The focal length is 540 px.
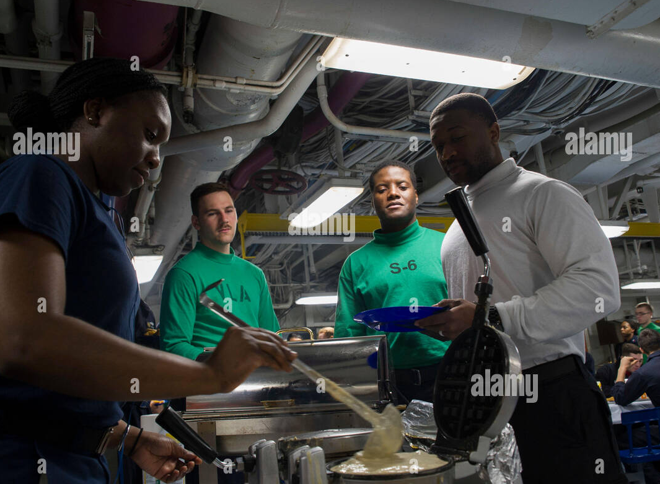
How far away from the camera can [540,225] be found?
156cm

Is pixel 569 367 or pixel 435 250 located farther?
pixel 435 250

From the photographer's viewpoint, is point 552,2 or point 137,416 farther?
point 137,416

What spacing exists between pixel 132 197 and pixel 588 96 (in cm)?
424

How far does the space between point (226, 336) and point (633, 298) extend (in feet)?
48.3

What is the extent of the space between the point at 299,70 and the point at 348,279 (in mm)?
1293

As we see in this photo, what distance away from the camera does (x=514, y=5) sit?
2421mm

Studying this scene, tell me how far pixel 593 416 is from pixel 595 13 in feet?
6.50

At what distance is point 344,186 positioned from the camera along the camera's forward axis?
15.0 ft

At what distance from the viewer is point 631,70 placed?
2.89 metres

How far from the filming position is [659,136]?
5.26 meters

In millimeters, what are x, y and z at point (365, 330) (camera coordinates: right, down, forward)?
(159, 398, 2416)

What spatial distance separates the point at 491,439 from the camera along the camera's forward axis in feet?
3.08

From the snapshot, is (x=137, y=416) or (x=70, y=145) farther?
(x=137, y=416)

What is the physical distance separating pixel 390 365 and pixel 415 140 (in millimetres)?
2997

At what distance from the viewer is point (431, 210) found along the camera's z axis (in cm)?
714

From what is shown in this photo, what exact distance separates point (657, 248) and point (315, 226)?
391 inches

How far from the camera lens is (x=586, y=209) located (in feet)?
4.97

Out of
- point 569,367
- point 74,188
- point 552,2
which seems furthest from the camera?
point 552,2

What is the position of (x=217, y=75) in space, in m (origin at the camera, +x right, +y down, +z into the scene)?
(-0.65, -0.95, 3.09)

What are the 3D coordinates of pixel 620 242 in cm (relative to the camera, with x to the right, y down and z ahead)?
(608, 2, 1132)

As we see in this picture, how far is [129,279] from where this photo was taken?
105 centimetres

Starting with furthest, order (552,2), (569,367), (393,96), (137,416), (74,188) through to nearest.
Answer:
(393,96)
(137,416)
(552,2)
(569,367)
(74,188)
